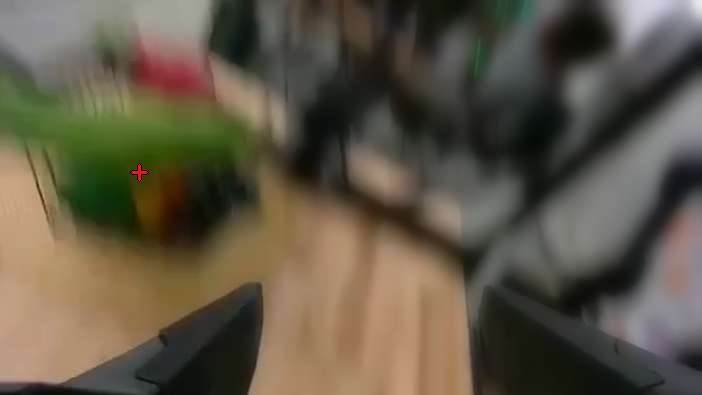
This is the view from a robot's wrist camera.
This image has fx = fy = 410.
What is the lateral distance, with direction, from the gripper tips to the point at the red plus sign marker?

22.8 cm to the left or so.

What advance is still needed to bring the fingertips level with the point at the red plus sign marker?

I'd say 33.3 cm.

